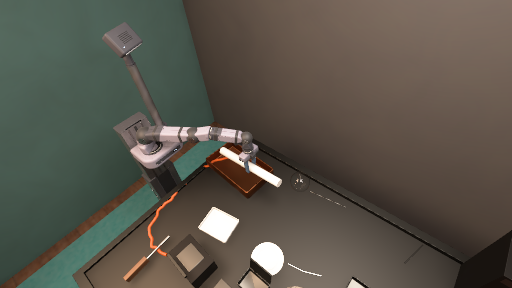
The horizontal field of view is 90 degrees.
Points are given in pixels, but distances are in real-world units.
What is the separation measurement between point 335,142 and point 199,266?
4.670 ft

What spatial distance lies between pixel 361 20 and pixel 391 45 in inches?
8.49

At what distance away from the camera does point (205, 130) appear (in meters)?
1.428

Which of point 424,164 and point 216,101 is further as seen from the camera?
point 216,101

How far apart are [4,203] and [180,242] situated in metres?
1.574

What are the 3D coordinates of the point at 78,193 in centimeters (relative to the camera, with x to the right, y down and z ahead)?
(-163.3, 45.5, 236.3)

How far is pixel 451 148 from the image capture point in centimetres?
153.8

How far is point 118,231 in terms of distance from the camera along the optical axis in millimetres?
2424

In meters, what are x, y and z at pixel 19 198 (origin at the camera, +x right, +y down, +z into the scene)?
(-1.845, 0.425, 2.003)

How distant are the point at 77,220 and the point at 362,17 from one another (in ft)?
9.566

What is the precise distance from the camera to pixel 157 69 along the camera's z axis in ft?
8.004

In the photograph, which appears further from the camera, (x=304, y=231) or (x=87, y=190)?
(x=87, y=190)

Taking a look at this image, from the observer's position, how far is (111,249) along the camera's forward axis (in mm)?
1526

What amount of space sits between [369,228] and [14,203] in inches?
101.64

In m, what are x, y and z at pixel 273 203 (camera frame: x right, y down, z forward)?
(0.113, 0.384, 1.658)

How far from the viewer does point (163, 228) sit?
160.3 cm

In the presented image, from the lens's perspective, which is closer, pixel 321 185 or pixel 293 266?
pixel 293 266

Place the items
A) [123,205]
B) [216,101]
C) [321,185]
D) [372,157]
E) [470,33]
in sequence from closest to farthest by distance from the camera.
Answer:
[470,33], [321,185], [372,157], [123,205], [216,101]

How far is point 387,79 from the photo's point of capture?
60.53 inches

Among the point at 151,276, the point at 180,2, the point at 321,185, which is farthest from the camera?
the point at 180,2

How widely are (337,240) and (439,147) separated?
2.821 feet

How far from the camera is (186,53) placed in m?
2.613

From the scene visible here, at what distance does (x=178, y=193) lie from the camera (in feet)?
5.813
